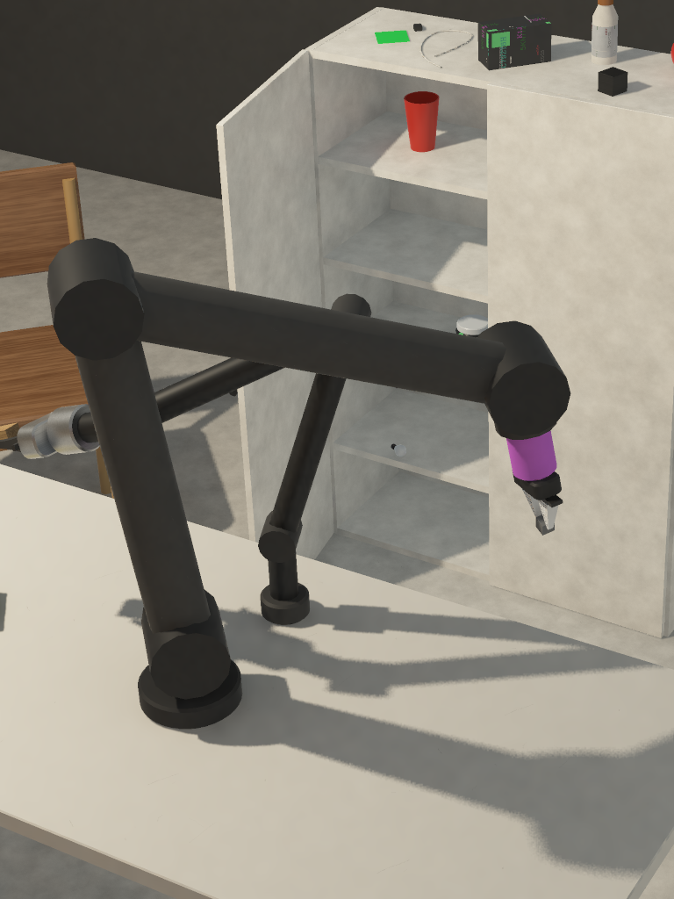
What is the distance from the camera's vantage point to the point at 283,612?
9.482 ft

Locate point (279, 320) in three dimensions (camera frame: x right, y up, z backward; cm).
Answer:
(-7.1, 16.0, -247.2)

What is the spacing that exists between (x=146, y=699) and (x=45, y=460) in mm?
2331

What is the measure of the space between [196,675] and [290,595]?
265 mm

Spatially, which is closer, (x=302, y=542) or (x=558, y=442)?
(x=558, y=442)

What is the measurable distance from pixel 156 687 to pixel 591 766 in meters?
0.600

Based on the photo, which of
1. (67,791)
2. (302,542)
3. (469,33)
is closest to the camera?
(67,791)

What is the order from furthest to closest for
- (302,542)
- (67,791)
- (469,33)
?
1. (302,542)
2. (469,33)
3. (67,791)

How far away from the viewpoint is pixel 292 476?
2785mm

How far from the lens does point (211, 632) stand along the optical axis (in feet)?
8.723

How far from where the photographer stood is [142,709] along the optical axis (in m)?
2.743

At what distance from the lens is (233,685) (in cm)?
273.4

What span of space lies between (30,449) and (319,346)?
0.483 m

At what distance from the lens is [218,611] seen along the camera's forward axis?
9.010 ft

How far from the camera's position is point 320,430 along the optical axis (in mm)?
2739

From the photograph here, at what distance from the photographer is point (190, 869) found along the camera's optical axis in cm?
247.7

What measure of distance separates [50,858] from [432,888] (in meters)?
1.487

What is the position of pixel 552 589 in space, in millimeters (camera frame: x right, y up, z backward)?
(468, -304, -4342)

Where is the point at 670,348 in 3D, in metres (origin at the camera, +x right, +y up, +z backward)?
(0.648, 0.197, -3.885)

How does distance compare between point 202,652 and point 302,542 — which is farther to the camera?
point 302,542

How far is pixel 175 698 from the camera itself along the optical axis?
271.5cm

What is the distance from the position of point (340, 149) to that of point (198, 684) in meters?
1.777
